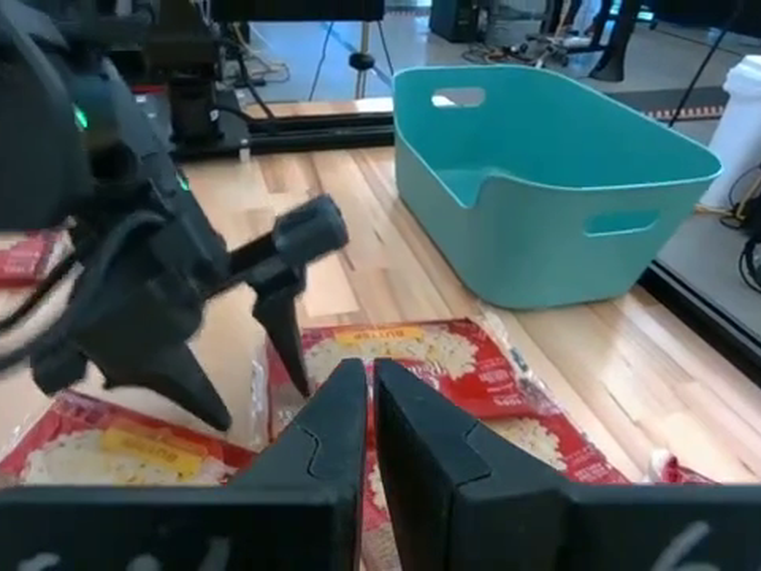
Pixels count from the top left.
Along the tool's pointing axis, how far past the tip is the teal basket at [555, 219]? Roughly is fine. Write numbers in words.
twenty-five centimetres
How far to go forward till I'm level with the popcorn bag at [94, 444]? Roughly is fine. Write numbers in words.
fourteen centimetres
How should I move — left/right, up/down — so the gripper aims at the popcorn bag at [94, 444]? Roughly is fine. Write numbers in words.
fourteen centimetres to the left, then thirteen centimetres down
